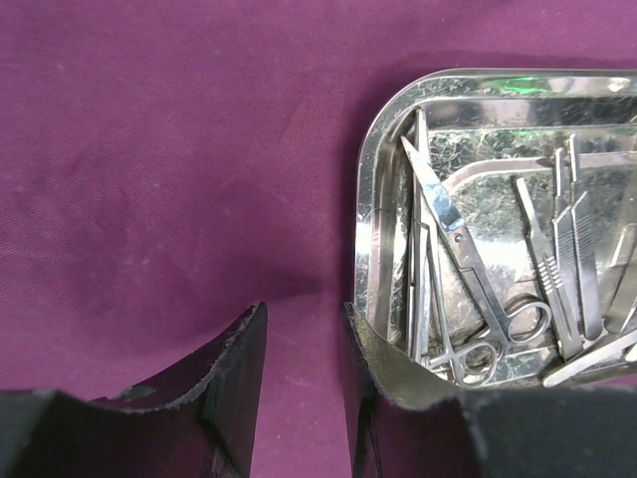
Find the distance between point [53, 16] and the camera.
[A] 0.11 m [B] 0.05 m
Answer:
A
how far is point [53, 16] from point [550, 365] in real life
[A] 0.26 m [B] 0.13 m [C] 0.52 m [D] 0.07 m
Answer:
A
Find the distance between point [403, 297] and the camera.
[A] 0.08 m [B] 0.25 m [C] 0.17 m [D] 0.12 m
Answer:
C
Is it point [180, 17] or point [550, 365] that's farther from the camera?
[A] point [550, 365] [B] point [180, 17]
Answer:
A
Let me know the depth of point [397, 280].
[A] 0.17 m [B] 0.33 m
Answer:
A
